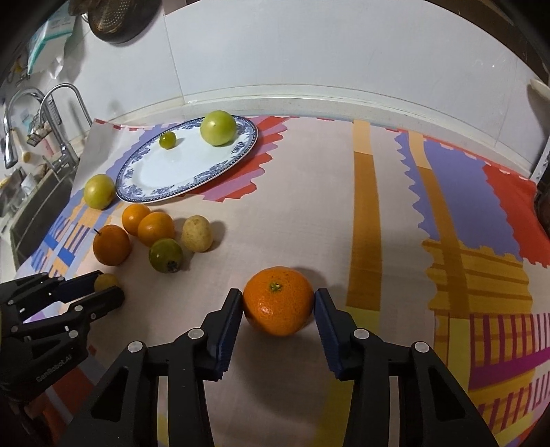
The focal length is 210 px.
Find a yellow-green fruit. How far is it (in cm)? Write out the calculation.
Location: (197, 239)
Endpoints: (197, 215), (197, 252)
Apparent size = 252 - 215 = 37 px
Actual size ≈ 2.8 cm
Distance = focal length × actual size / apparent size = 210 × 2.8 / 37 = 15.9 cm
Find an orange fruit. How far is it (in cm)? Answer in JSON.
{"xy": [277, 295], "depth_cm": 10.3}
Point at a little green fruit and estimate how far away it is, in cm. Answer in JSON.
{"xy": [218, 128], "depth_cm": 23.7}
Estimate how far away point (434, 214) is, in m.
0.171
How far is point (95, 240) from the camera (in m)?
0.141
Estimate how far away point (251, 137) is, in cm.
25.1
